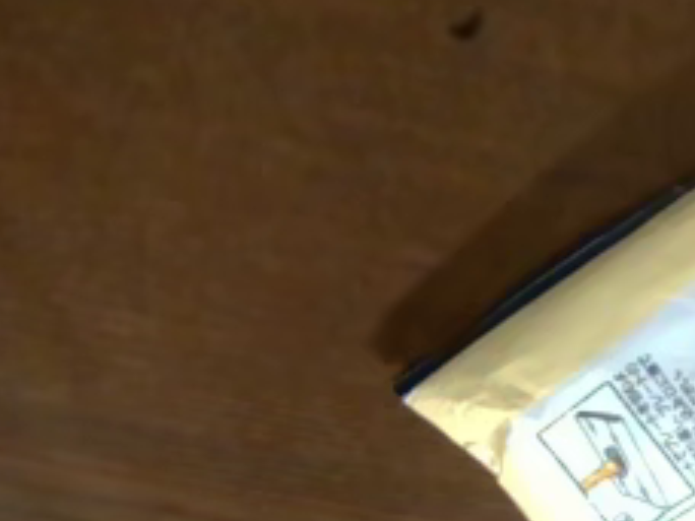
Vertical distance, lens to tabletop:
24 centimetres
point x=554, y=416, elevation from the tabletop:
3 centimetres
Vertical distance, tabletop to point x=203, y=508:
0 centimetres
